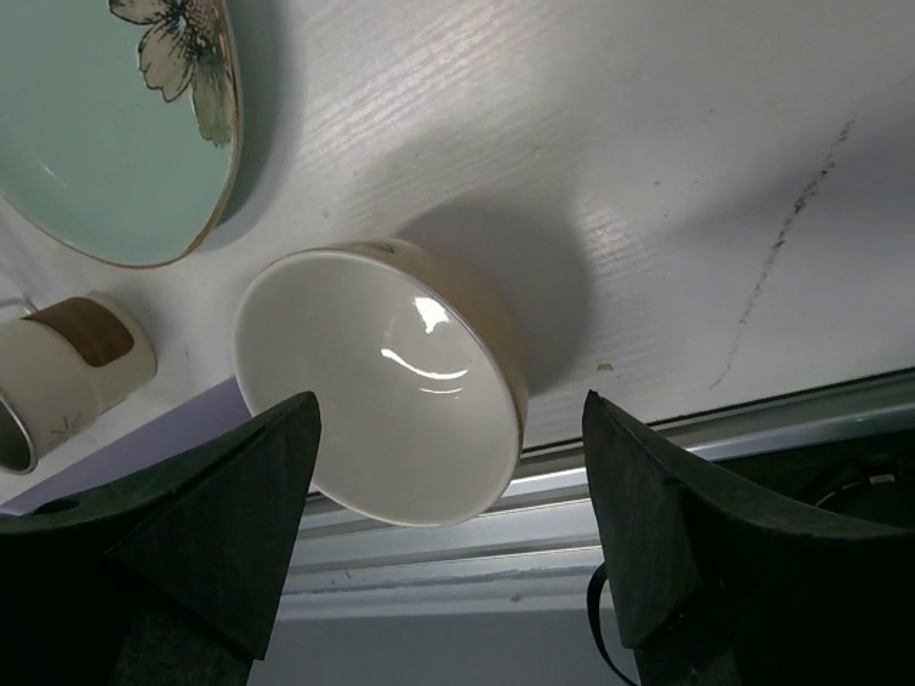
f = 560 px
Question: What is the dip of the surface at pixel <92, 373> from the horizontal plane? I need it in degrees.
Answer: ~83°

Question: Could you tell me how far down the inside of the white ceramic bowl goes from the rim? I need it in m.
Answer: ~0.064 meters

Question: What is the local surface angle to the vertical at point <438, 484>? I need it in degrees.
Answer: ~9°

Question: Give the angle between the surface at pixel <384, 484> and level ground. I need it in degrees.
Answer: ~80°

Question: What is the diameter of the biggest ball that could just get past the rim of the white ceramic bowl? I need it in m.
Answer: ~0.108 meters

